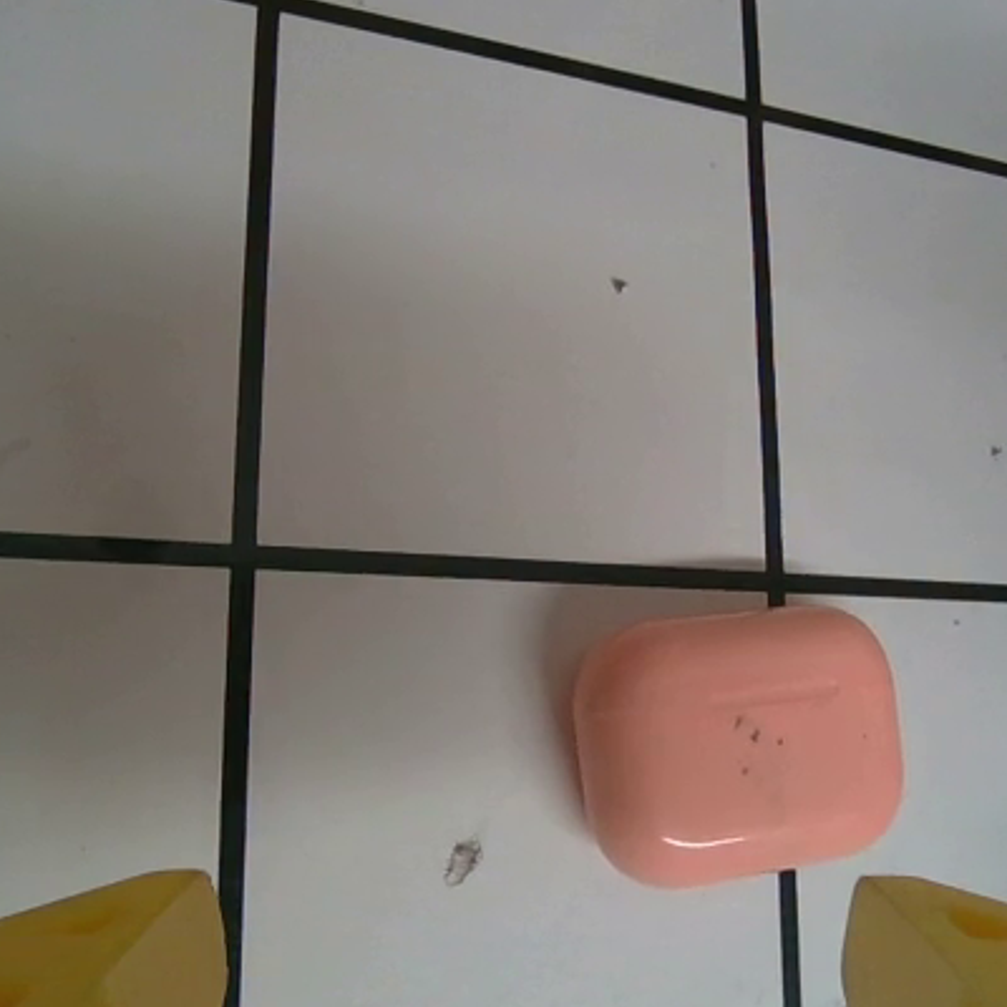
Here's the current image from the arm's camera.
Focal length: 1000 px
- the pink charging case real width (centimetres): 5.8
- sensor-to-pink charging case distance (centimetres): 16.2
